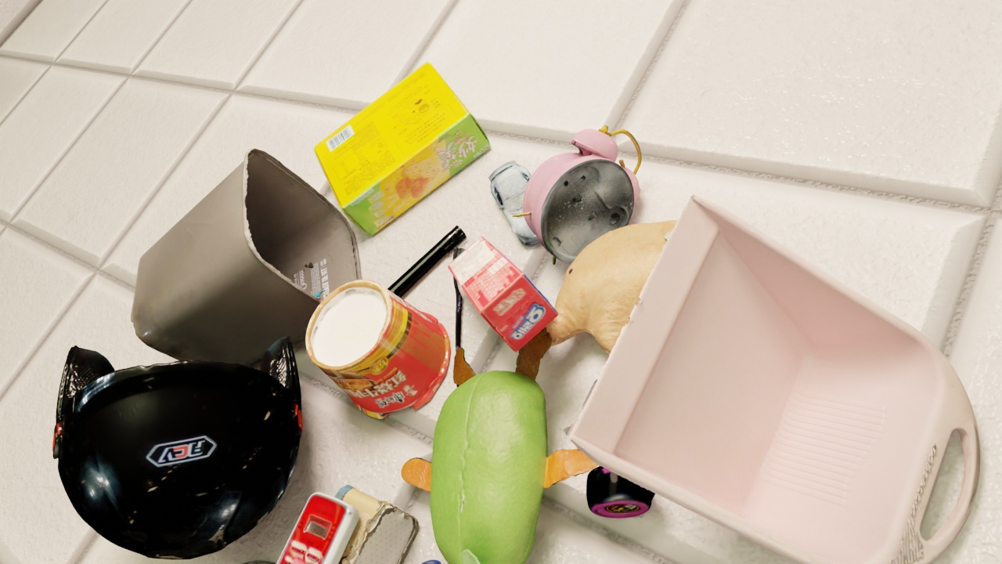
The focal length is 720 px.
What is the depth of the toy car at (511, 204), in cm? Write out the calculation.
Endpoints: (511, 161), (523, 244)
Actual span: about 10.1 cm
Span in pixels = sqrt((523 - 511)^2 + (244 - 161)^2) = 84 px
Distance = focal length * actual span / span in pixels = 720 * 10.1 / 84 = 86.6 cm
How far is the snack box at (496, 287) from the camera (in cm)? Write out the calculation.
Endpoints: (464, 250), (537, 334)
Actual span: about 11.5 cm
Span in pixels = sqrt((537 - 464)^2 + (334 - 250)^2) = 111 px
Distance = focal length * actual span / span in pixels = 720 * 11.5 / 111 = 74.6 cm
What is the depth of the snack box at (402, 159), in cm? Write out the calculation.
Endpoints: (336, 198), (463, 104)
Actual span: about 21.7 cm
Span in pixels = sqrt((463 - 336)^2 + (198 - 104)^2) = 158 px
Distance = focal length * actual span / span in pixels = 720 * 21.7 / 158 = 98.9 cm
